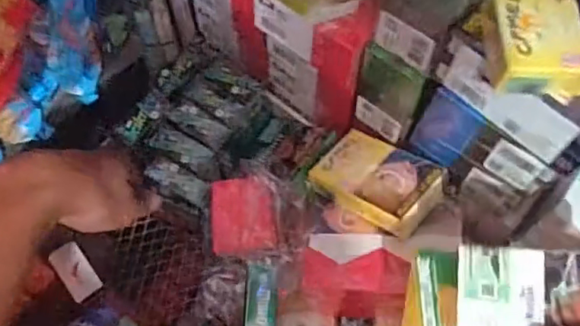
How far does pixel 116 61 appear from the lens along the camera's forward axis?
0.51m

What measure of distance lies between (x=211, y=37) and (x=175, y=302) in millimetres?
249

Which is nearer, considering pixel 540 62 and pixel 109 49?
pixel 540 62

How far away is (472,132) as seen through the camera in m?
0.36

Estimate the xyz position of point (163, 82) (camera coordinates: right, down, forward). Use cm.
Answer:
(-10.9, -6.9, 48.0)

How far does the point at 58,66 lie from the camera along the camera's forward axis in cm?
45.5

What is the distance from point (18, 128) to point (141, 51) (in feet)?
0.44

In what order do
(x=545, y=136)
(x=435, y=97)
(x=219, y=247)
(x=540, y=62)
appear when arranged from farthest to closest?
(x=219, y=247)
(x=435, y=97)
(x=545, y=136)
(x=540, y=62)

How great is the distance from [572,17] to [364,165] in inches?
7.06

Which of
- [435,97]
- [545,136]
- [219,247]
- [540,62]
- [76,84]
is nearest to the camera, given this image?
[540,62]

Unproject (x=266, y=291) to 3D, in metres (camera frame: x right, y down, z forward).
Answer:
(-0.018, 0.095, 0.412)

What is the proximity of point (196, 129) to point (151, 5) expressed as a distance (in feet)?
0.36

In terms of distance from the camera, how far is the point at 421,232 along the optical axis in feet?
1.32

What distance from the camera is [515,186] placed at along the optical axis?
0.37m

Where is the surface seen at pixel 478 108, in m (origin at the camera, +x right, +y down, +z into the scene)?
(0.115, -0.033, 0.341)

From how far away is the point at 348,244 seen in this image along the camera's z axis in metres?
0.41

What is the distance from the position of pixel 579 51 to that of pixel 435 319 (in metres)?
0.16

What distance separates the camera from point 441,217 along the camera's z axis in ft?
1.33

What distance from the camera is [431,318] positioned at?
32.0 centimetres

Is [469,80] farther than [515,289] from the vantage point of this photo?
Yes

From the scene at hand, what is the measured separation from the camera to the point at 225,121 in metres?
0.47

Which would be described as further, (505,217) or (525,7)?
(505,217)

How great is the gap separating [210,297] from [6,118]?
23.0 cm
